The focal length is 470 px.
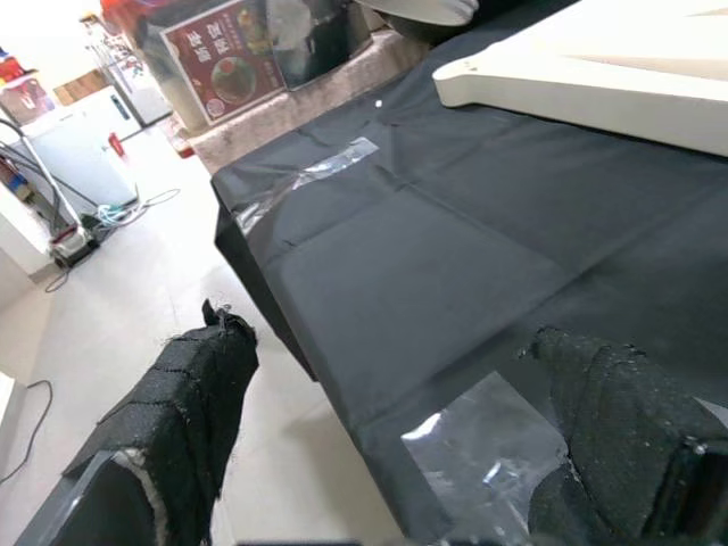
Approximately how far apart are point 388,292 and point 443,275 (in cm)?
3.6

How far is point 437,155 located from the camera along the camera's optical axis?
42.4 cm

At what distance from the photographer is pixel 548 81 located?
0.39m

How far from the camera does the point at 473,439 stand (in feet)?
0.64

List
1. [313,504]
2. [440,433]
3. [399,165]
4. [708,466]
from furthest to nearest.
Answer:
1. [313,504]
2. [399,165]
3. [440,433]
4. [708,466]

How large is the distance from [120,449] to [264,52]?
996mm

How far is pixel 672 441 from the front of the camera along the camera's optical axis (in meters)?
0.06

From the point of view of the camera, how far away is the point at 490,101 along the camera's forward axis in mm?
476

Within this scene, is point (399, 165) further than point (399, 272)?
Yes

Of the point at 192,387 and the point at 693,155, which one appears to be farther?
the point at 693,155

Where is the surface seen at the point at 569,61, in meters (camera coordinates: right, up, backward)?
(0.172, 0.182, -0.395)

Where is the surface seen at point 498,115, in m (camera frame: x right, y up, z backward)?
(0.128, 0.155, -0.452)

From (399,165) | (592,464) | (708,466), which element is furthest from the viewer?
(399,165)

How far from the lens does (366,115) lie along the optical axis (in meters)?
0.61

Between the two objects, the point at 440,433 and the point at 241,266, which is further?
the point at 241,266

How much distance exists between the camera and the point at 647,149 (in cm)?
31.5

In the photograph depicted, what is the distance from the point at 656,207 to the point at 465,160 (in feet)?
0.54

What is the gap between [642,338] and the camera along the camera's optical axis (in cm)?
20.4

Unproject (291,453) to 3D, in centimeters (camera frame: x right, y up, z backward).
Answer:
(-16.9, -39.4, -100.9)

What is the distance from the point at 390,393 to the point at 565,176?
20.2 cm

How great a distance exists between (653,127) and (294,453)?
0.92 m

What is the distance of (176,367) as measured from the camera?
0.256ft

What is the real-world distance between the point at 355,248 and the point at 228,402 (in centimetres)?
26.3
